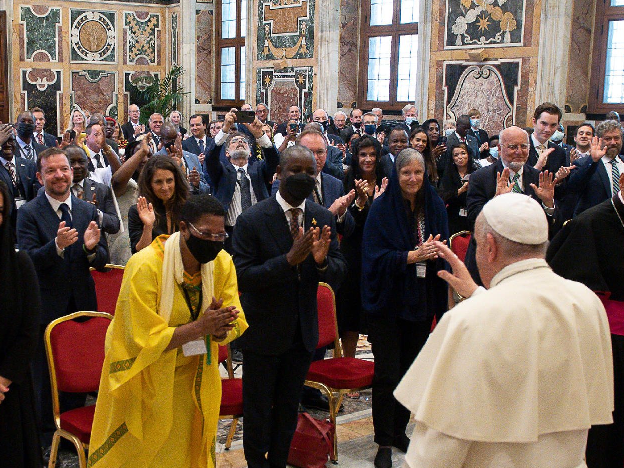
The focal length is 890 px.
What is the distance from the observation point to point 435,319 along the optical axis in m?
5.70

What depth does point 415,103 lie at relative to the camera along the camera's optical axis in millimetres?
14349

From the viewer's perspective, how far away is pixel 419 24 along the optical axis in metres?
14.3

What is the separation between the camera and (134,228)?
6.05m

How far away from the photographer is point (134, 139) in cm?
1405

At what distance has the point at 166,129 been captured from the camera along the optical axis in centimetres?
1003

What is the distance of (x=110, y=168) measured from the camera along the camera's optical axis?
8.45 metres

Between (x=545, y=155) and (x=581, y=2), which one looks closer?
(x=545, y=155)

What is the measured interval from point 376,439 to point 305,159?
5.85 ft

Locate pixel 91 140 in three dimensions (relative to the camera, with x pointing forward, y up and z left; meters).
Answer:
(8.80, 0.93, 2.19)

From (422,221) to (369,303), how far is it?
0.57 meters

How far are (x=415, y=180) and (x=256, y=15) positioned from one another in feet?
42.3

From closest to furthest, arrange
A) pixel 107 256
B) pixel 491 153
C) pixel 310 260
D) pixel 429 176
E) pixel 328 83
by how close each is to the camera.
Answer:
pixel 310 260 < pixel 107 256 < pixel 429 176 < pixel 491 153 < pixel 328 83

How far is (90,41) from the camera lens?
62.2ft

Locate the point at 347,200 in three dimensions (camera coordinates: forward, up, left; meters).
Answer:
(5.57, 0.20, -0.21)

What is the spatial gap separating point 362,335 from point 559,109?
525 cm

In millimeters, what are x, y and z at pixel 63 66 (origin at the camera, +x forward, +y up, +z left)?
(18621, 3524, 5233)

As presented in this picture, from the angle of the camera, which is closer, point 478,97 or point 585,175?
point 585,175

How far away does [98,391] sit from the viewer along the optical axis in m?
4.46

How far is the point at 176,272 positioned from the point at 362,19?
12818 mm

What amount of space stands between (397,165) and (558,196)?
329 cm

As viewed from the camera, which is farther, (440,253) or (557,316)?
(440,253)

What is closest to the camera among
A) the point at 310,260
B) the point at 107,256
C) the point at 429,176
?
the point at 310,260
